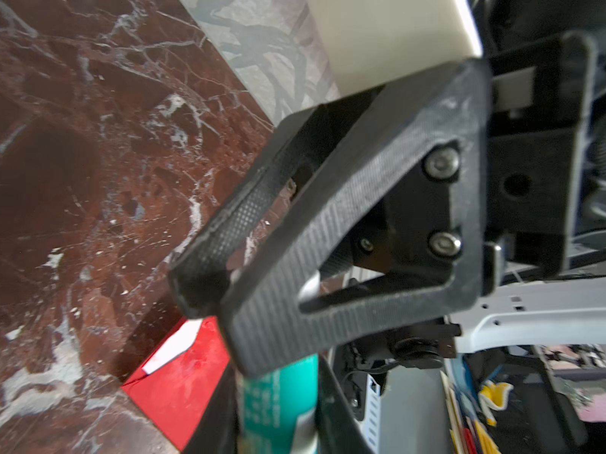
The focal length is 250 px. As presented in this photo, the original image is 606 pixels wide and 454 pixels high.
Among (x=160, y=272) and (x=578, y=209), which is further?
(x=160, y=272)

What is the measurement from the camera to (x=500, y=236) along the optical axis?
0.275ft

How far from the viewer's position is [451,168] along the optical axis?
0.068 m

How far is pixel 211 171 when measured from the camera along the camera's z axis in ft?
1.083

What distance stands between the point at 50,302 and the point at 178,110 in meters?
0.255

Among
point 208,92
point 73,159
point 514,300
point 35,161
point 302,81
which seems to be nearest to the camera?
point 35,161

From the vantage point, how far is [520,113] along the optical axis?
3.03 inches

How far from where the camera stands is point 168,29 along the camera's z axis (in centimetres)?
37.0

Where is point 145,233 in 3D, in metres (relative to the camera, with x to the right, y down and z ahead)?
(-0.155, 0.007, 0.236)

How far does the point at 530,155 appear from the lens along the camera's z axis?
0.075 m

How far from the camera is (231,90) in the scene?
0.434 meters

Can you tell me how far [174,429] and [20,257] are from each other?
0.552 feet

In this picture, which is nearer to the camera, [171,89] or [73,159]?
[73,159]

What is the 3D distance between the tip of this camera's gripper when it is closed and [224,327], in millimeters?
60

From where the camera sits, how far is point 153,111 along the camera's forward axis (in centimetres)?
29.5

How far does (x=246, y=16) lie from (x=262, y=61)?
78 millimetres

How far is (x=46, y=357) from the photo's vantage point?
15.6cm

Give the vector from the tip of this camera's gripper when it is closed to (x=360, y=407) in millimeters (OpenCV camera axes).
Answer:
(87, 188, 274)

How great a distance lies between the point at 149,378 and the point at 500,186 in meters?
0.247

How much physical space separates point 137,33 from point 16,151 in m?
0.233

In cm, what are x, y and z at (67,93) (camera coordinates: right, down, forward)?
(-23.0, -12.2, 22.6)

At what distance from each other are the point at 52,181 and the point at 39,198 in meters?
0.018

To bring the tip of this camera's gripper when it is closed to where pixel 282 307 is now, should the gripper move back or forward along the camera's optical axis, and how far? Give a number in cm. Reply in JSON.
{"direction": "back", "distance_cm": 4.4}

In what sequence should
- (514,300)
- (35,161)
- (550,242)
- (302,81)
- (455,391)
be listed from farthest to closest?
(455,391), (302,81), (514,300), (35,161), (550,242)

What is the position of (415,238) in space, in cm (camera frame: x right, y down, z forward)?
(3.3, 0.3, 7.9)

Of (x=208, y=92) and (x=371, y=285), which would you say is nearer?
(x=371, y=285)

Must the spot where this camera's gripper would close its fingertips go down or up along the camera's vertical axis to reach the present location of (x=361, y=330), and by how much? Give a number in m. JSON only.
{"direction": "up", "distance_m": 0.026}
